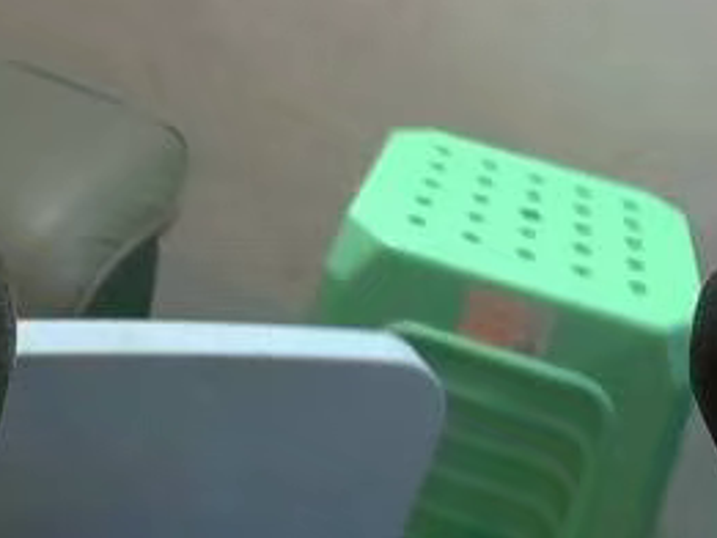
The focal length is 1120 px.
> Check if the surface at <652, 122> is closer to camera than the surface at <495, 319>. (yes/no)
No
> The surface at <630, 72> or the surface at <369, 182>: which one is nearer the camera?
The surface at <369, 182>
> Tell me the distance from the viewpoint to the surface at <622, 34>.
Roughly 0.965 meters
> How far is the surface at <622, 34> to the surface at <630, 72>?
Roughly 0.034 meters
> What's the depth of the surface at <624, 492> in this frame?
Roughly 0.797 meters
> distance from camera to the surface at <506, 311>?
Roughly 0.756 meters
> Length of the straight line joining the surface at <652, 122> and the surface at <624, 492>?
Roughly 0.343 meters
